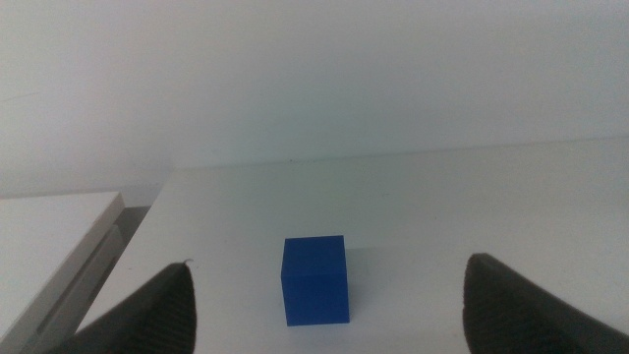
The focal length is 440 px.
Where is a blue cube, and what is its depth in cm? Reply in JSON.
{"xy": [313, 262], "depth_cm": 35.0}
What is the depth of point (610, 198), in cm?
49.0
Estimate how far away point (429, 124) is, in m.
0.613
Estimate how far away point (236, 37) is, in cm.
55.7
